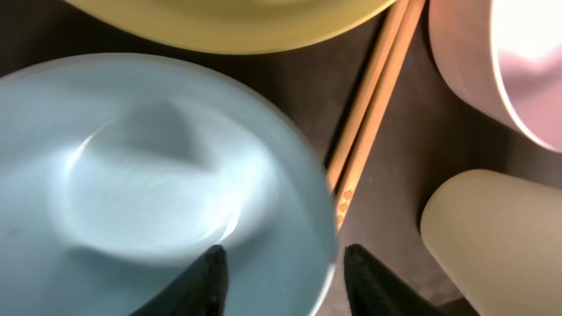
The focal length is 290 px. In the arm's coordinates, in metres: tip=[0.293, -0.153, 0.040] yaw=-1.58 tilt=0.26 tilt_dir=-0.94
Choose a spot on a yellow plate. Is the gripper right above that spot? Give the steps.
Yellow plate: pixel (223, 26)
Spot straight below the gripper: (263, 204)
Offset right in the picture ≈ -0.014 m
Offset up in the picture ≈ 0.075 m
Picture right, in the arm's axes = (cos(yaw), sin(yaw)) = (cos(-1.58), sin(-1.58)) = (-0.009, -1.000)
Picture up, in the arm's axes = (-sin(yaw), cos(yaw)) = (1.000, -0.009)
Move = offset right × picture right + offset up × picture up = -0.014 × (-0.009, -1.000) + 0.075 × (1.000, -0.009) = (0.075, 0.013) m
New position = tip + move = (0.293, -0.153) + (0.075, 0.013) = (0.368, -0.140) m
Distance to move = √(0.075² + 0.013²) = 0.076 m
Lined up (within 0.02 m)? 0.076 ≥ 0.02, so no
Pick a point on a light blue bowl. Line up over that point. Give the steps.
Light blue bowl: pixel (159, 167)
Spot straight below the gripper: (263, 204)
Offset right in the picture ≈ -0.044 m
Offset up in the picture ≈ 0.020 m
Picture right, in the arm's axes = (cos(yaw), sin(yaw)) = (cos(-1.58), sin(-1.58)) = (-0.009, -1.000)
Picture up, in the arm's axes = (-sin(yaw), cos(yaw)) = (1.000, -0.009)
Move = offset right × picture right + offset up × picture up = -0.044 × (-0.009, -1.000) + 0.020 × (1.000, -0.009) = (0.020, 0.044) m
New position = tip + move = (0.293, -0.153) + (0.020, 0.044) = (0.313, -0.109) m
Distance to move = √(0.020² + 0.044²) = 0.048 m
Lined up to begin with (within 0.02 m)? 0.048 ≥ 0.02, so no
